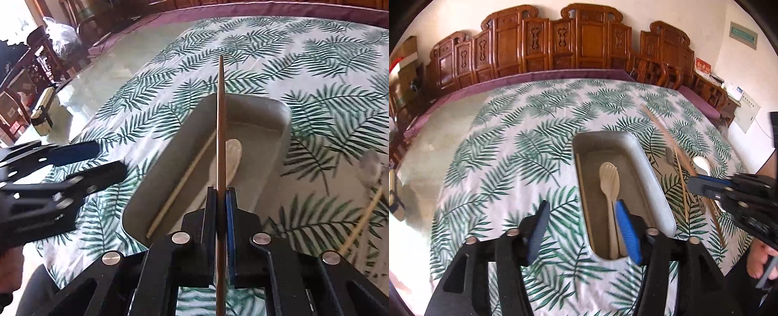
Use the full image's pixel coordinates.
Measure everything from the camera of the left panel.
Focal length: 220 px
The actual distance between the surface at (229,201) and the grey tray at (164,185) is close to 0.159 metres.
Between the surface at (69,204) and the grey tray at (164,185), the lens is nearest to the surface at (69,204).
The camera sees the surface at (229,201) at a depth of 0.108 metres.
